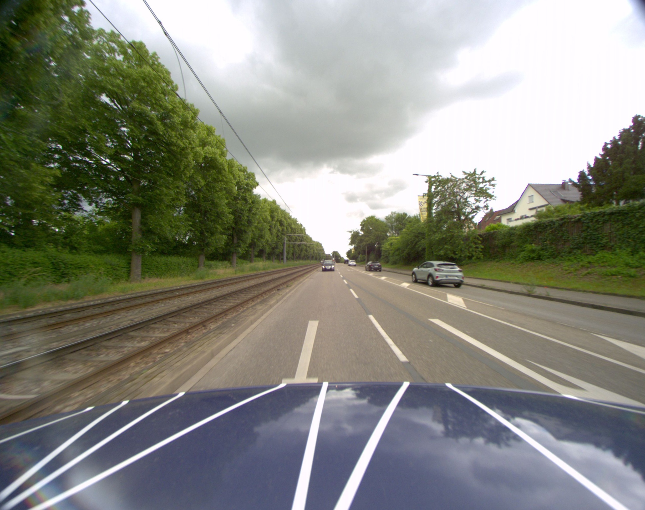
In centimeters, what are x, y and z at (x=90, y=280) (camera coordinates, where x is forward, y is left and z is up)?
(1095, 1047, -117)

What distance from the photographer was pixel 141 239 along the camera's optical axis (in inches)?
621

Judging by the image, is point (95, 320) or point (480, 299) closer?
point (95, 320)

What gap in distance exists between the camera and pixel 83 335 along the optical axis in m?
5.81

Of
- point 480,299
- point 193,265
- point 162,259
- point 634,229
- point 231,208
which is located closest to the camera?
point 480,299

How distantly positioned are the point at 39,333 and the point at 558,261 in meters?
24.2

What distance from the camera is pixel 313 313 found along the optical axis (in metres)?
7.60

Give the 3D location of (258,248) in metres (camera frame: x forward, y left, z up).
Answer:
(40.33, 10.68, 1.00)

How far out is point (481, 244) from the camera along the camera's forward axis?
20.9 meters

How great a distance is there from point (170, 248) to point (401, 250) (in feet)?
101

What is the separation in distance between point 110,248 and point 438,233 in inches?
1045

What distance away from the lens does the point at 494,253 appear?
21.8m

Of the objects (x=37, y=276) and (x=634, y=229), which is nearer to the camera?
(x=37, y=276)

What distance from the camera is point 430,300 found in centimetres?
958

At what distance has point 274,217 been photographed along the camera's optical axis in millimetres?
46664

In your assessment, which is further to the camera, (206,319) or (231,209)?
(231,209)

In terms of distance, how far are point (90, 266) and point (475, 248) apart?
27.0 m

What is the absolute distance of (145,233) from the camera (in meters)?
16.0

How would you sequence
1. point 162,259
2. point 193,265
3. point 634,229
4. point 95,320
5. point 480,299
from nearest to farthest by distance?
point 95,320 → point 480,299 → point 634,229 → point 162,259 → point 193,265

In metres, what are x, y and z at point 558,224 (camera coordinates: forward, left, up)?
(15.72, -15.67, 2.01)

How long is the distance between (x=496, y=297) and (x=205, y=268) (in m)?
21.1

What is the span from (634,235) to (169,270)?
28787mm

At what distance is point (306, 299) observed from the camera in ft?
33.1
